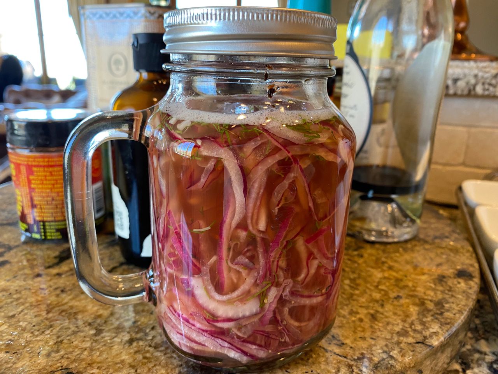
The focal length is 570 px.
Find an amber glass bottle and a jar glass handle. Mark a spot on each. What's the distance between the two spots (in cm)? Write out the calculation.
Amber glass bottle: at (137, 152), depth ≈ 31.9 cm
Jar glass handle: at (85, 204), depth ≈ 26.7 cm
Gap across the image ≈ 3.1 cm
Depth gap = 31.9 − 26.7 = 5.2 cm
Distance = √(gap across the image² + depth gap²) = √(3.1² + 5.2²) = 6.1 cm
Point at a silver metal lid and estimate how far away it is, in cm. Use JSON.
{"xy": [249, 32], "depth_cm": 22.7}
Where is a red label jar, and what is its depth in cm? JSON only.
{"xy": [40, 168], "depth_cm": 35.3}
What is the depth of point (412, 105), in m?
0.396
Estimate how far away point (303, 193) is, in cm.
24.1
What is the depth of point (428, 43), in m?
0.383
